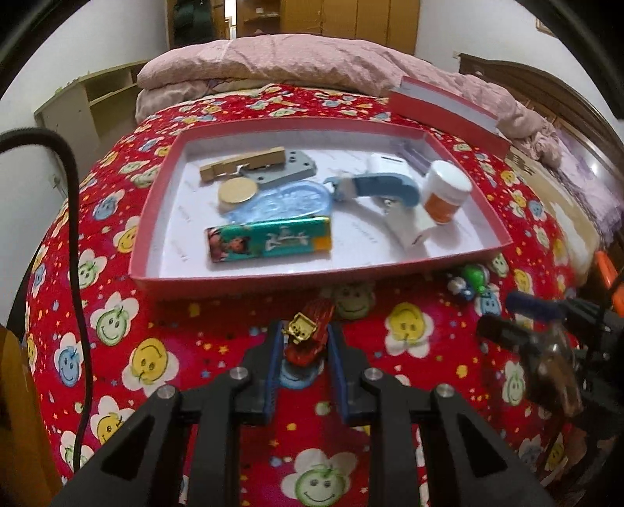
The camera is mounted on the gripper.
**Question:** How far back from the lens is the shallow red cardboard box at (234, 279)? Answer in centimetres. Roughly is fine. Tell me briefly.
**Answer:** 11 cm from the camera.

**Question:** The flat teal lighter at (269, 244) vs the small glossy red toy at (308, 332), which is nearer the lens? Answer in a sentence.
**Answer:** The closer one is the small glossy red toy.

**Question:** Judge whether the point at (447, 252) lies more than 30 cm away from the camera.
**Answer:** no

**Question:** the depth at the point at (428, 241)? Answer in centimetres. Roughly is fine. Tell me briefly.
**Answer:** Close to 17 cm.

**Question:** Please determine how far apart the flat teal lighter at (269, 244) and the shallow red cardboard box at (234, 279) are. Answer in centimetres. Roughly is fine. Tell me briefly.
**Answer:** Roughly 4 cm.

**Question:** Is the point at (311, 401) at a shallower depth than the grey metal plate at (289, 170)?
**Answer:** yes

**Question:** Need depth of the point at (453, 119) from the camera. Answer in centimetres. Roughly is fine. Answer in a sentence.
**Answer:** The point at (453, 119) sits about 33 cm away.

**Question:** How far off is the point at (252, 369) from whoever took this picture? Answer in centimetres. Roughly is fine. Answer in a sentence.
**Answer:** The point at (252, 369) sits about 8 cm away.

